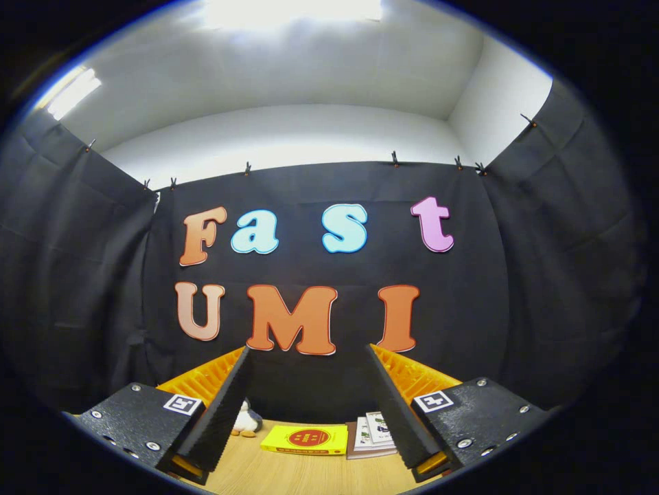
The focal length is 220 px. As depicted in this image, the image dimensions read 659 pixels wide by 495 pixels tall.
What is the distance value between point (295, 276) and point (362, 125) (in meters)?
2.161

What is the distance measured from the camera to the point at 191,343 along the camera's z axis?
80.9 centimetres

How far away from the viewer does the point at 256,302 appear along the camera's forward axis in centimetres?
83.9

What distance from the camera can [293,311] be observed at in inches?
32.16

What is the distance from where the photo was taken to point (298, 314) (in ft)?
2.649

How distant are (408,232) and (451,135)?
2.343m

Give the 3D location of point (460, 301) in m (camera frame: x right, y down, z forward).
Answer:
(0.542, 0.242, 0.783)

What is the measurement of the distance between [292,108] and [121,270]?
8.500 feet

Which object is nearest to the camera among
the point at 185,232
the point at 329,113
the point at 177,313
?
the point at 177,313

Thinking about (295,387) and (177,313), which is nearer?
(295,387)

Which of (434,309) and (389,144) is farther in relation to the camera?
(389,144)

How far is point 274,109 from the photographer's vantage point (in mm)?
2205

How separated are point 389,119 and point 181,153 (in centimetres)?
243.3

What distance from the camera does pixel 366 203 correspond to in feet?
3.225

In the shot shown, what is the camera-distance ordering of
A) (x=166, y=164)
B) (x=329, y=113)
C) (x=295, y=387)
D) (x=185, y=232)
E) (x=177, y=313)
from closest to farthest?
(x=295, y=387) → (x=177, y=313) → (x=185, y=232) → (x=166, y=164) → (x=329, y=113)

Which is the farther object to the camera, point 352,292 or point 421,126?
point 421,126

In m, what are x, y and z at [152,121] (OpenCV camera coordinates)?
(-2.366, -2.088, 1.885)

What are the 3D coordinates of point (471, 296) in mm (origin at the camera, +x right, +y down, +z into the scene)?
(601, 224, 786)

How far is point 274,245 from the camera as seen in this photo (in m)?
0.934

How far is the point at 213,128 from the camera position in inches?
80.98

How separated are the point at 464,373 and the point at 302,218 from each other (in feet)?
3.432

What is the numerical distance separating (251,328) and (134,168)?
2717 mm

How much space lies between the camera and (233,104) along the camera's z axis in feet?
6.803
